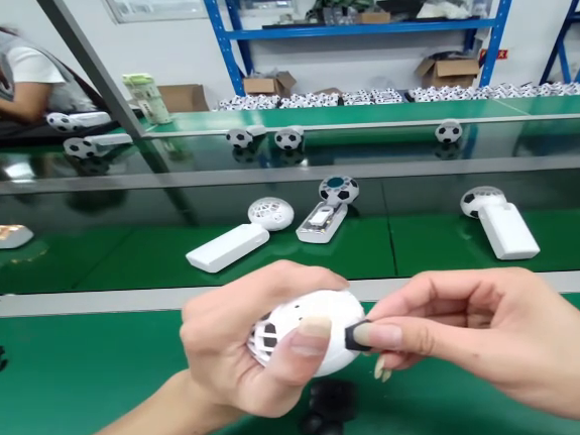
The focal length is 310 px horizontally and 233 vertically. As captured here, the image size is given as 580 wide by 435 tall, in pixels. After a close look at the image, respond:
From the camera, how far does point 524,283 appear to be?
0.12 meters

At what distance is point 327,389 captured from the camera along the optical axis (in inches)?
9.28

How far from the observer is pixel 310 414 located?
22.0 cm

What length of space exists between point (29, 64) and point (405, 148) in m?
1.21

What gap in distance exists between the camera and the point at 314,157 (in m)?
0.93

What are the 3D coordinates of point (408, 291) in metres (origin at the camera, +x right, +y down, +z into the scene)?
(0.058, 0.048, 0.142)

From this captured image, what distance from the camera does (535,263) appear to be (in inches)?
13.40

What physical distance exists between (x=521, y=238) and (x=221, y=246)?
38.4cm

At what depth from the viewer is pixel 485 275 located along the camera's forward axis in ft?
0.43

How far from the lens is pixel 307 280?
141 mm

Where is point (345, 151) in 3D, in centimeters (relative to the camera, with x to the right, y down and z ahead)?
(15.7, -23.2, 89.2)

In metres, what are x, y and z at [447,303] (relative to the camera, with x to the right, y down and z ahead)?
(0.084, 0.060, 0.151)

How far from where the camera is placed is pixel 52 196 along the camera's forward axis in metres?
1.45

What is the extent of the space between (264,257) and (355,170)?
47.9 centimetres

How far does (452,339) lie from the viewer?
117mm
